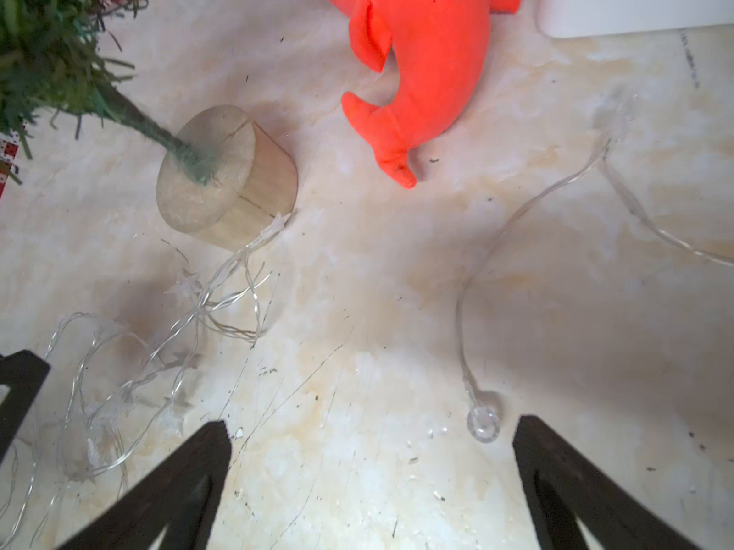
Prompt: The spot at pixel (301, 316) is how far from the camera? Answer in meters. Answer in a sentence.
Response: The spot at pixel (301, 316) lies at roughly 0.229 m from the camera.

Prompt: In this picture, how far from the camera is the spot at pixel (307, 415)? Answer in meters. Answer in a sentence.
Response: The distance between the lens and the spot at pixel (307, 415) is 0.212 m.

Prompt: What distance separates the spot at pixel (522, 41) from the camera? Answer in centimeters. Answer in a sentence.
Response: The spot at pixel (522, 41) lies at roughly 21.1 cm from the camera.

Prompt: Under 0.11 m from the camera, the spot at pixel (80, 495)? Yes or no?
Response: No.

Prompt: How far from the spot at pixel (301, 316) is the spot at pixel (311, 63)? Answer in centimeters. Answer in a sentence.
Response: The actual distance between the spot at pixel (311, 63) and the spot at pixel (301, 316) is close to 21.7 cm.

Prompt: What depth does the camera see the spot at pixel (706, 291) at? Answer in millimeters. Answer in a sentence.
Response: The z-distance from the camera to the spot at pixel (706, 291) is 150 mm.

